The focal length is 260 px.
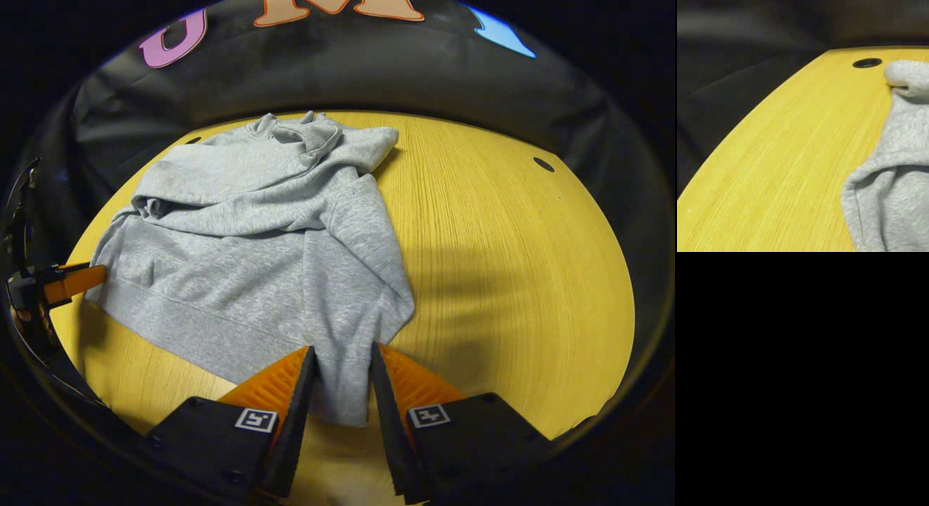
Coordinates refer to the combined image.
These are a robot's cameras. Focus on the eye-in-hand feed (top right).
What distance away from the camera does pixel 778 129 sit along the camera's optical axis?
0.320 meters

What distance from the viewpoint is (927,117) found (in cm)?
20.9

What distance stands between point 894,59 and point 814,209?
0.353m

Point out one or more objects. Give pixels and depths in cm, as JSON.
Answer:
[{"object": "yellow wooden table", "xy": [753, 203], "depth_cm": 22.5}]

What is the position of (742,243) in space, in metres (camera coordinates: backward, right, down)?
(-0.190, -0.058, 0.098)

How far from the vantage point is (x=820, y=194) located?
0.203 meters

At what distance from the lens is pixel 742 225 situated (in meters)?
0.207

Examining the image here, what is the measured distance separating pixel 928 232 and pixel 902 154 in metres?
0.067

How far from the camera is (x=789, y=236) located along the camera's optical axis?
179mm

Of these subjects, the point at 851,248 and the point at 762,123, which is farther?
the point at 762,123

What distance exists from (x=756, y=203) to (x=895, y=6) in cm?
44.4

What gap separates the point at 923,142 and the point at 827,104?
0.563ft

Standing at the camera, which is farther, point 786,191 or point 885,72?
point 885,72

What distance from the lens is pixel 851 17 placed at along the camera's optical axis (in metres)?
0.488

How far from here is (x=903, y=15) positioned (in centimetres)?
44.5

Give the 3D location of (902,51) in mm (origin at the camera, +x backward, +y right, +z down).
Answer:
(-468, 175, -172)

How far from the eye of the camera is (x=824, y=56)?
551 millimetres

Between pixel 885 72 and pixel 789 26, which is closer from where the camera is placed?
pixel 885 72
